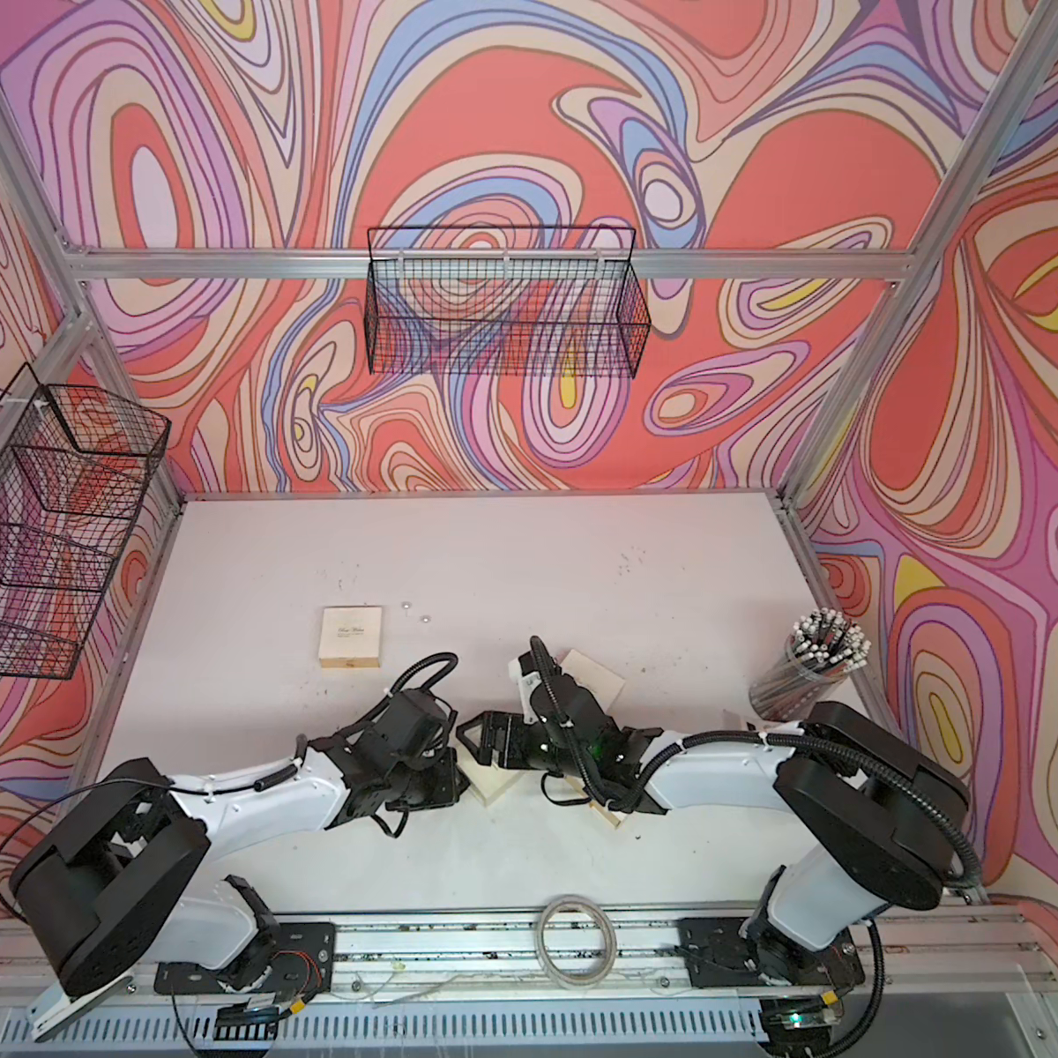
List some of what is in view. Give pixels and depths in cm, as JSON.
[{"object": "cream drawer jewelry box", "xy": [349, 637], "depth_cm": 98.8}, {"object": "coiled clear cable", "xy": [599, 911], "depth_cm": 76.2}]
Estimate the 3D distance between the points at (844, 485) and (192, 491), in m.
1.181
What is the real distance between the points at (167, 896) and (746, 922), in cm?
66.2
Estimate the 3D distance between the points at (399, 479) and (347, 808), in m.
0.733
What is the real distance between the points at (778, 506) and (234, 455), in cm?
103.4
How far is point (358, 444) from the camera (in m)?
1.173
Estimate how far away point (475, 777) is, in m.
0.847
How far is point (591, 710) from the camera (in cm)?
69.4
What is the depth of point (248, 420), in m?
1.132
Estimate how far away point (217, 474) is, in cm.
122.2
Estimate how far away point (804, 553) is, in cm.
119.4
